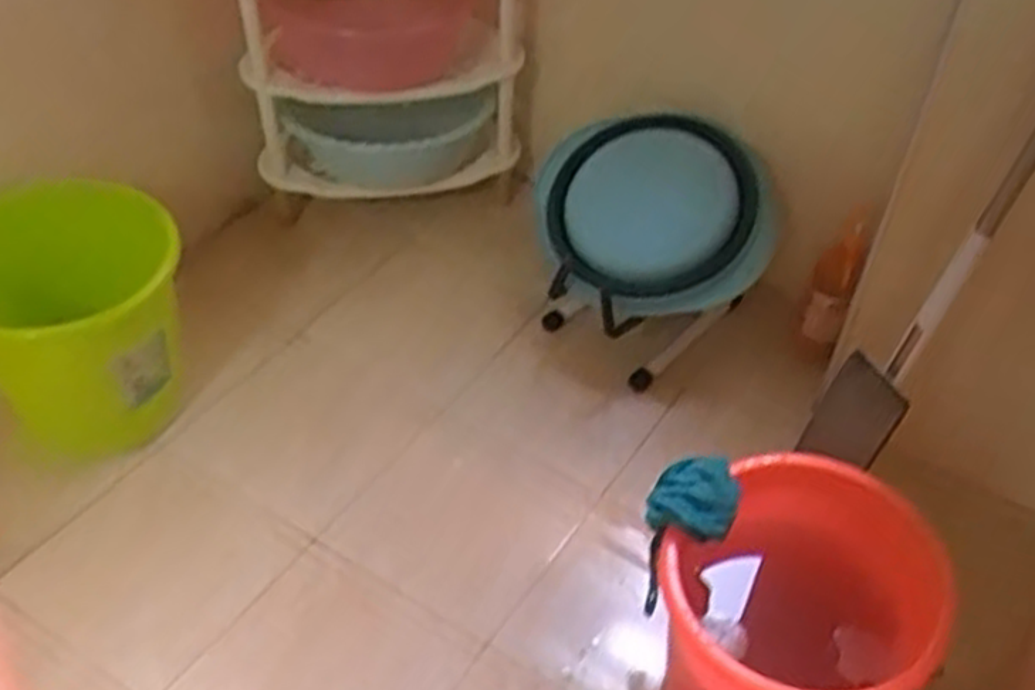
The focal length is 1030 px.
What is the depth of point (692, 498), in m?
1.13
